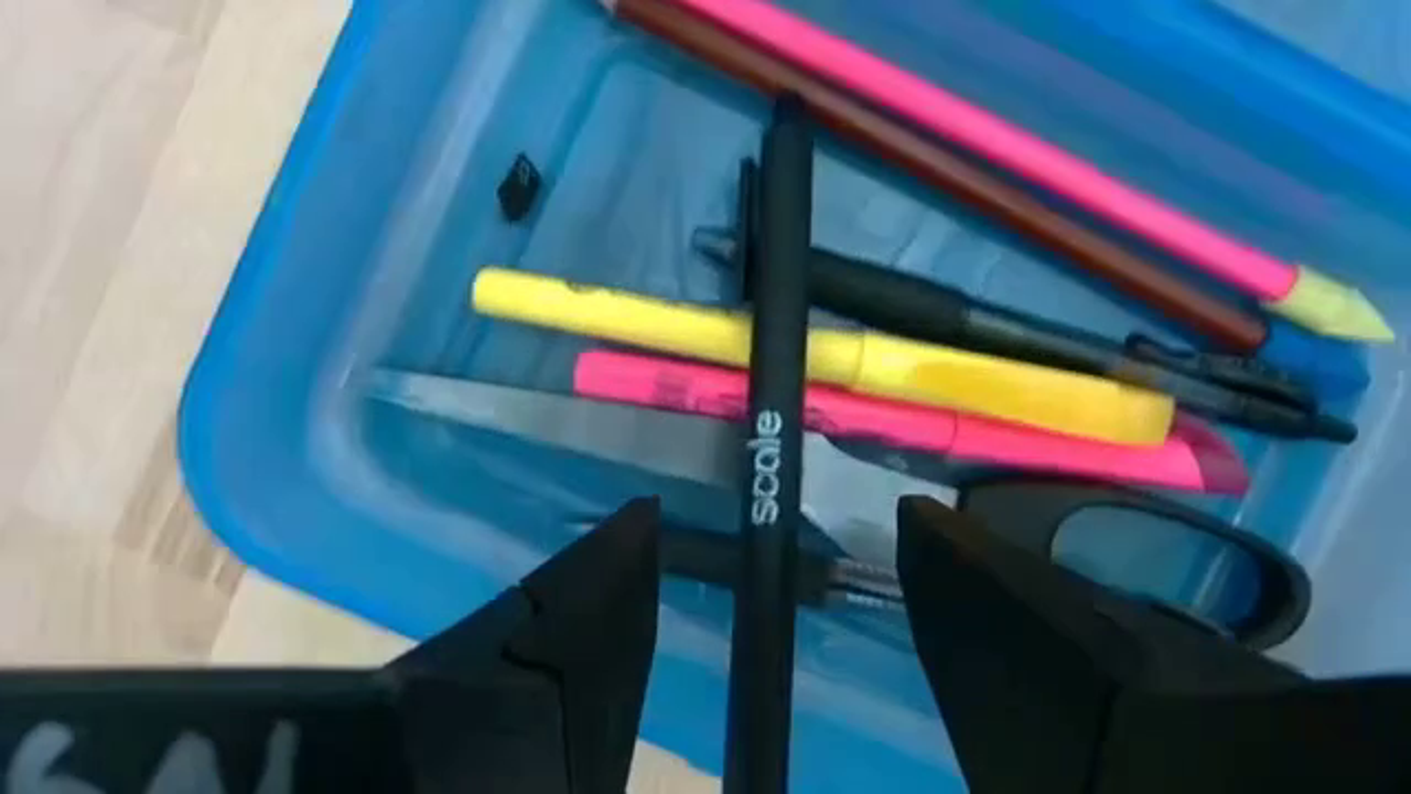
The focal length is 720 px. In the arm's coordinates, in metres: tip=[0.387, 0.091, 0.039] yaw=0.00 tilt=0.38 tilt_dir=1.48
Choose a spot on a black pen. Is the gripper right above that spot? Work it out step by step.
Black pen: pixel (1222, 387)
Where the gripper would land: (780, 521)
Gap right in the image: about 0.084 m
Gap up in the image: about 0.022 m
Image right, in the arm's axes = (cos(yaw), sin(yaw)) = (cos(0.00), sin(0.00)) = (1.000, 0.000)
Image up, in the arm's axes = (-sin(yaw), cos(yaw)) = (0.000, 1.000)
Move = gap right * image right + gap up * image up = 0.084 * (1.000, 0.000) + 0.022 * (0.000, 1.000) = (0.084, 0.022) m
New position = tip + move = (0.387, 0.091) + (0.084, 0.022) = (0.471, 0.113) m
Length of the move = sqrt(0.084^2 + 0.022^2) = 0.087 m
Lined up (within 0.02 m)? 0.087 >= 0.02, so no
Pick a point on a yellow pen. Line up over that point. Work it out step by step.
Yellow pen: pixel (878, 365)
Where the gripper would land: (780, 521)
Gap right in the image: about 0.017 m
Gap up in the image: about 0.024 m
Image right, in the arm's axes = (cos(yaw), sin(yaw)) = (cos(0.00), sin(0.00)) = (1.000, 0.000)
Image up, in the arm's axes = (-sin(yaw), cos(yaw)) = (0.000, 1.000)
Move = gap right * image right + gap up * image up = 0.017 * (1.000, 0.000) + 0.024 * (0.000, 1.000) = (0.017, 0.024) m
New position = tip + move = (0.387, 0.091) + (0.017, 0.024) = (0.404, 0.115) m
Length of the move = sqrt(0.017^2 + 0.024^2) = 0.029 m
Lined up already (within 0.02 m)? 0.029 >= 0.02, so no
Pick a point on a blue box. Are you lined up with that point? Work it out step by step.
Blue box: pixel (389, 508)
Where the gripper would land: (780, 521)
Gap right in the image: about -0.070 m
Gap up in the image: about -0.002 m
Image right, in the arm's axes = (cos(yaw), sin(yaw)) = (cos(0.00), sin(0.00)) = (1.000, 0.000)
Image up, in the arm's axes = (-sin(yaw), cos(yaw)) = (0.000, 1.000)
Move = gap right * image right + gap up * image up = -0.070 * (1.000, 0.000) + (-0.002) * (0.000, 1.000) = (-0.070, -0.002) m
New position = tip + move = (0.387, 0.091) + (-0.070, -0.002) = (0.317, 0.089) m
Length of the move = sqrt((-0.070)^2 + (-0.002)^2) = 0.070 m
Lined up (within 0.02 m)? 0.070 >= 0.02, so no
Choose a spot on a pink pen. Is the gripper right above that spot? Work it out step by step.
Pink pen: pixel (1193, 464)
Where the gripper would land: (780, 521)
Gap right in the image: about 0.077 m
Gap up in the image: about 0.007 m
Image right, in the arm's axes = (cos(yaw), sin(yaw)) = (cos(0.00), sin(0.00)) = (1.000, 0.000)
Image up, in the arm's axes = (-sin(yaw), cos(yaw)) = (0.000, 1.000)
Move = gap right * image right + gap up * image up = 0.077 * (1.000, 0.000) + 0.007 * (0.000, 1.000) = (0.077, 0.007) m
New position = tip + move = (0.387, 0.091) + (0.077, 0.007) = (0.464, 0.098) m
Length of the move = sqrt(0.077^2 + 0.007^2) = 0.077 m
Lined up (within 0.02 m)? 0.077 >= 0.02, so no
